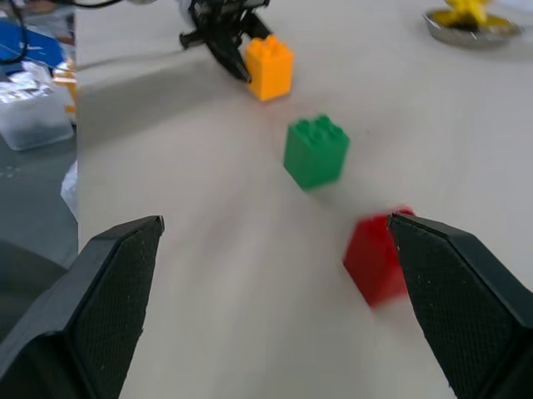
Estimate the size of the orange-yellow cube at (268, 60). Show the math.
True size ~ 5.4 cm
Endpoints: (266, 39), (274, 97)
Size in the image = sqrt((274 - 266)**2 + (97 - 39)**2) = 59 px
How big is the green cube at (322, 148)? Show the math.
True size ~ 5.1 cm
Endpoints: (284, 161), (349, 140)
Size in the image = sqrt((349 - 284)**2 + (161 - 140)**2) = 68 px
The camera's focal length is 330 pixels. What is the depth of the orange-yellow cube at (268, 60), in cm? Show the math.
Depth = focal length * true size / size in the image = 330 * 5.4 / 59 = 30.2 cm
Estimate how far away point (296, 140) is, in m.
0.231
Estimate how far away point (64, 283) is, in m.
0.063
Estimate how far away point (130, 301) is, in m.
0.076
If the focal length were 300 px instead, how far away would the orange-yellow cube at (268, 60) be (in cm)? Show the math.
Depth = focal length * true size / size in the image = 300 * 5.4 / 59 = 27.5 cm
